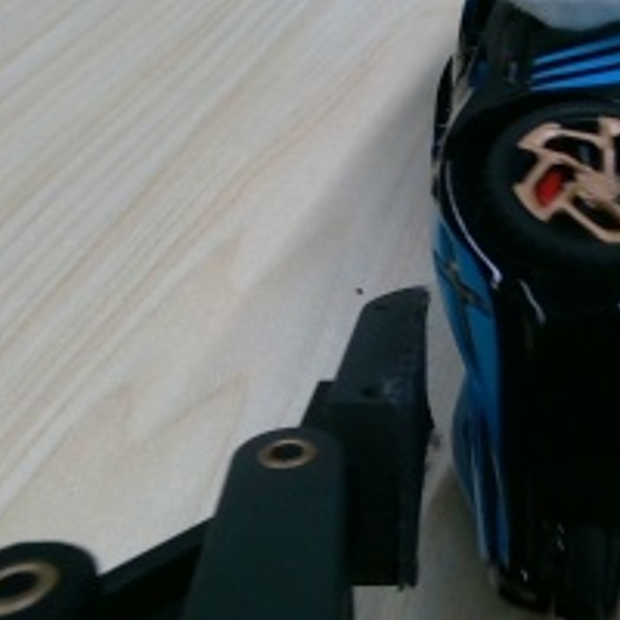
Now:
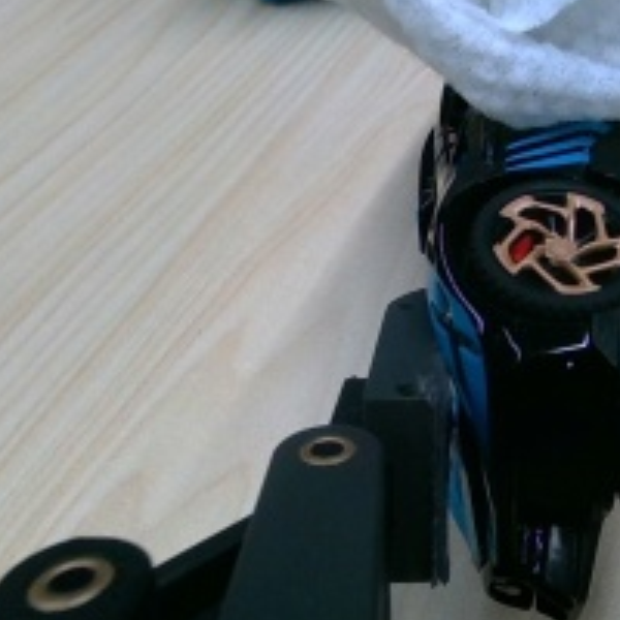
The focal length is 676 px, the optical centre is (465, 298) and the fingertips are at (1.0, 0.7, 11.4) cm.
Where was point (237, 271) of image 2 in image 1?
[234, 179]
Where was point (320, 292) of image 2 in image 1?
[323, 203]
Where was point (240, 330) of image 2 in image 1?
[237, 239]
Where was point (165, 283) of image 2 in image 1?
[157, 190]
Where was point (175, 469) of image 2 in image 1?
[166, 382]
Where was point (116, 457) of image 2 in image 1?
[102, 368]
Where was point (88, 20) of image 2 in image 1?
out of view
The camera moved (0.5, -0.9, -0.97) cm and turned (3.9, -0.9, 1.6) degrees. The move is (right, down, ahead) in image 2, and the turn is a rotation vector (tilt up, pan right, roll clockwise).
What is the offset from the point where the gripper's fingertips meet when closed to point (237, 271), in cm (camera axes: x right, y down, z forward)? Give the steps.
Same point in image 1: (234, 179)
Lens distortion: small
With the camera's turn undone = (234, 179) rotated by (-3.9, 0.9, -1.6) degrees = (245, 233)
Parallax in y = 233 − 271 = -38 px
Pixels from centre = 233 − 298 = -65 px
Depth = (focal length × move down − pixels from centre × move ahead) / parallax = (676 × (-0.9) − (-65) × (-0.97)) / (-38) = (-608.4 − 63.05) / (-38) = -671.45 / (-38) = 17.7 cm
Right of the camera = (x − centre x) × depth / focal length = (237 − 465) × 17.7 / 676 = -6.0 cm
Down from the camera = (y − centre y) × depth / focal length = (271 − 298) × 17.7 / 676 = -0.7 cm
From the fingertips = (right, down, depth) − fingertips = (-6.0, -0.7, 17.7) − (1.0, 0.7, 11.4) = (-7.0, -1.4, 6.3) cm
Between the fingers? no
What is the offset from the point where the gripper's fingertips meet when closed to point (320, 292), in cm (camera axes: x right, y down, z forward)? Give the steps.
Same point in image 1: (323, 203)
Lens distortion: small
With the camera's turn undone = (323, 203) rotated by (-3.9, 0.9, -1.6) degrees = (333, 254)
Parallax in y = 254 − 292 = -38 px
Pixels from centre = 254 − 298 = -44 px
Depth = (focal length × move down − pixels from centre × move ahead) / parallax = (676 × (-0.9) − (-44) × (-0.97)) / (-38) = (-608.4 − 42.68) / (-38) = -651.08 / (-38) = 17.1 cm
Right of the camera = (x − centre x) × depth / focal length = (320 − 465) × 17.1 / 676 = -3.7 cm
Down from the camera = (y − centre y) × depth / focal length = (292 − 298) × 17.1 / 676 = -0.2 cm
From the fingertips = (right, down, depth) − fingertips = (-3.7, -0.2, 17.1) − (1.0, 0.7, 11.4) = (-4.7, -0.9, 5.7) cm
Between the fingers? no
